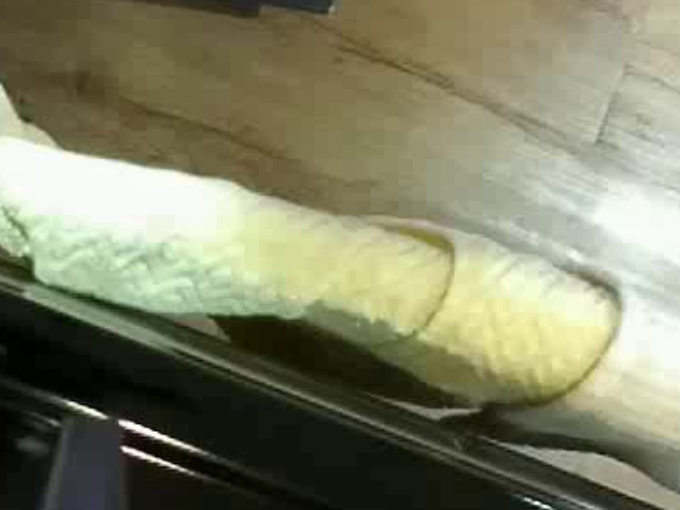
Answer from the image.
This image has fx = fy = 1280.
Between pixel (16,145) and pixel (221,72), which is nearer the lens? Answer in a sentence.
When pixel (221,72) and pixel (16,145) are compared by distance to the camera, the closer is pixel (16,145).
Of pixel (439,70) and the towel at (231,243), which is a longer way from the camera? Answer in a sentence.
Of pixel (439,70) and the towel at (231,243), the one farther from the camera is pixel (439,70).
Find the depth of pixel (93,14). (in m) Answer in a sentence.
Relative to the camera, pixel (93,14) sits at a depth of 1.27 meters.
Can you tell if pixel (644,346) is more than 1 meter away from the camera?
No
